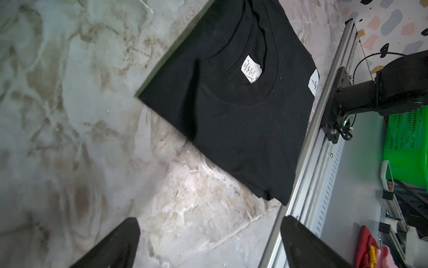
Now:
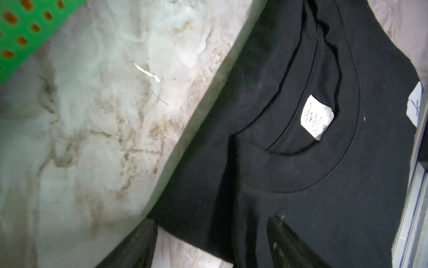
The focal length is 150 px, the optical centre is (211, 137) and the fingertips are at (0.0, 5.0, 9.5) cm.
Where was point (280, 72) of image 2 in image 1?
[229, 32]
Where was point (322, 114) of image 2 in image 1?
[255, 69]
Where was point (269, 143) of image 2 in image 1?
[220, 72]
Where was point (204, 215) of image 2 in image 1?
[177, 100]
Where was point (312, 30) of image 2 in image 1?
[249, 15]
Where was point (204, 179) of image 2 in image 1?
[178, 78]
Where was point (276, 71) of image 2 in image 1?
[226, 31]
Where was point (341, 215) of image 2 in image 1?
[263, 129]
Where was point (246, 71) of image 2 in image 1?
[207, 21]
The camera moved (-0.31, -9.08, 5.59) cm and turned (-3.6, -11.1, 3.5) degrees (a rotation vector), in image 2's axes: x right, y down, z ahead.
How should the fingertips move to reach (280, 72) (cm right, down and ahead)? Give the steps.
Match in image 1: (229, 32)
Lens distortion: small, but non-square pixels can throw off triangulation
Depth ~ 11.9 cm
Right of the camera ~ 5.4 cm
Down from the camera ~ -4.9 cm
Offset = (right, down, depth) - fingertips = (5.4, -4.9, 11.9) - (0.0, 5.0, 9.5) = (5.4, -9.9, 2.4) cm
Between the fingers? no
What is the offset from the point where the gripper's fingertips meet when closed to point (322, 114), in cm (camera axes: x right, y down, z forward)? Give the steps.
Match in image 1: (255, 69)
Lens distortion: small, but non-square pixels can throw off triangulation
Depth ~ 13.4 cm
Right of the camera ~ 9.9 cm
Down from the camera ~ -1.9 cm
Offset = (right, down, depth) - fingertips = (9.9, -1.9, 13.4) - (0.0, 5.0, 9.5) = (9.9, -6.9, 3.9) cm
Between the fingers? no
